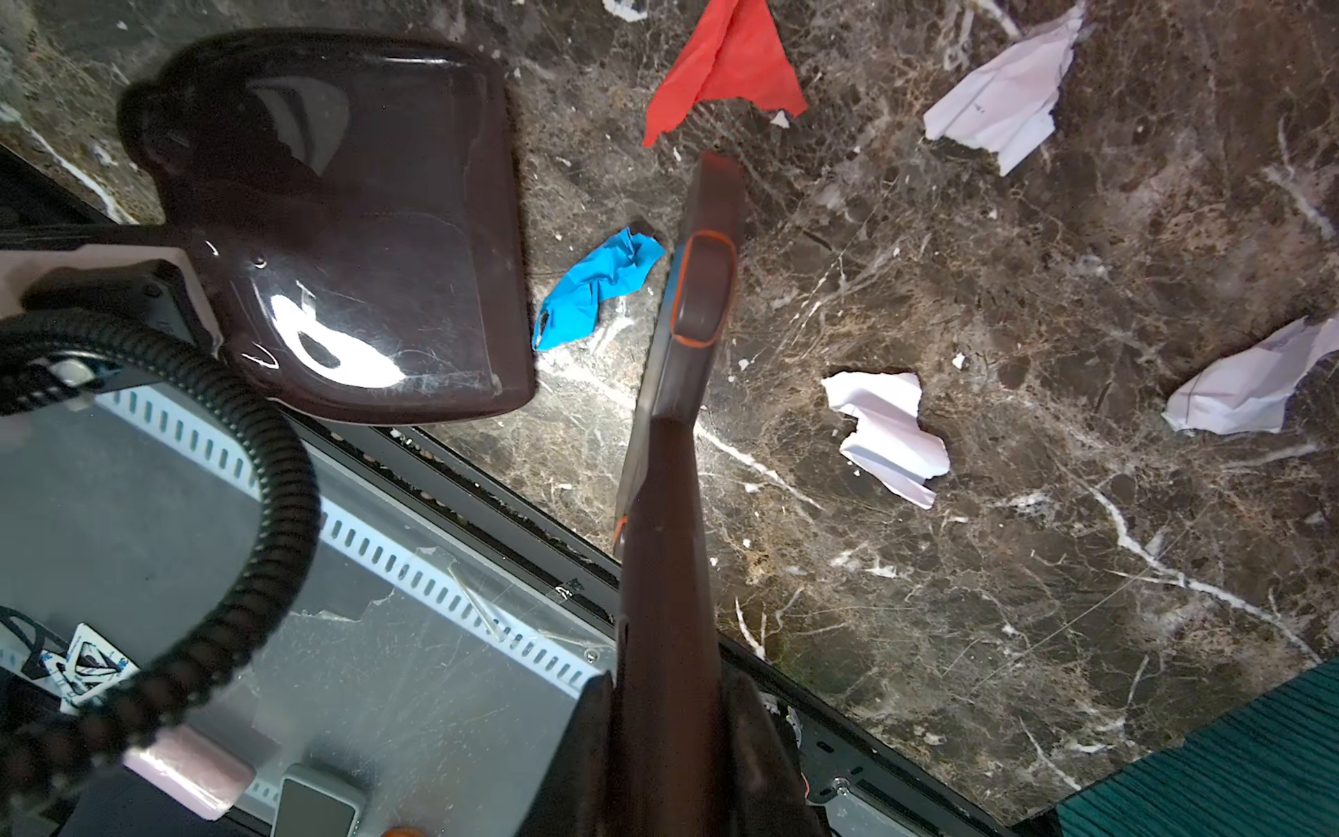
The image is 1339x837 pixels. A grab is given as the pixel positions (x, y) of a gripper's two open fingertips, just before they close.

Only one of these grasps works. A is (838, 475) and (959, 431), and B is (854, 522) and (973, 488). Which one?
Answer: A

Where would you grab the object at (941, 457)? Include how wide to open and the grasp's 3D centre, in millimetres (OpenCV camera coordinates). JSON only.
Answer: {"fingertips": [[876, 494], [907, 359]], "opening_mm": 78, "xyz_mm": [129, -2, 268]}

